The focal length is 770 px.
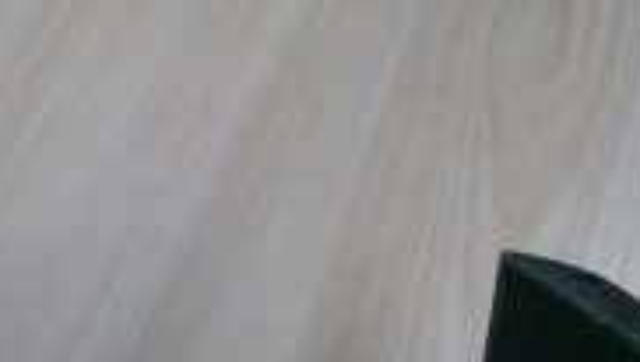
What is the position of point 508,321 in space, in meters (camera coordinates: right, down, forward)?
(0.023, 0.018, 0.100)

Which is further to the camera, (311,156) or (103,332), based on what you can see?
(311,156)

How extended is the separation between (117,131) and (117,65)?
0.02 meters

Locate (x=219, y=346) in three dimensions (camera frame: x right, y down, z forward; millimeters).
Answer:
(-20, 34, 154)

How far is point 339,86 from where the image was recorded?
0.20m

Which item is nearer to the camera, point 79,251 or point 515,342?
point 515,342

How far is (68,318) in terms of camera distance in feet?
0.50

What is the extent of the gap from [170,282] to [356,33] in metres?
0.09

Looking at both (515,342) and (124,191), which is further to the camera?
(124,191)

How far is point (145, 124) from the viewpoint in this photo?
18.8 centimetres

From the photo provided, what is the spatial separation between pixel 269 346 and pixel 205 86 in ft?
0.25

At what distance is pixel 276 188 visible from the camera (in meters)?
0.18

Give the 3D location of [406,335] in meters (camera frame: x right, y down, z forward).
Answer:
(0.017, 0.032, 0.162)

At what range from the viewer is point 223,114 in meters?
0.19

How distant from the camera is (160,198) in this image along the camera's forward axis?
0.17 m

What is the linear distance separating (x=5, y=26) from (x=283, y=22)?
0.252 feet

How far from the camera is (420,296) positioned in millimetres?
168

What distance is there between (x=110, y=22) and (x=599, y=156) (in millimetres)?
130

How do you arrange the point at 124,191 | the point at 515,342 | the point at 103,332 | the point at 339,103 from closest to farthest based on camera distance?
the point at 515,342
the point at 103,332
the point at 124,191
the point at 339,103

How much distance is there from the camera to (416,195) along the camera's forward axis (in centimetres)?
18.5

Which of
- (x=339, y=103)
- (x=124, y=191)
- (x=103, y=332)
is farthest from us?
(x=339, y=103)

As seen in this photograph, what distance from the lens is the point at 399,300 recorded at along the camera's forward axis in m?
0.17
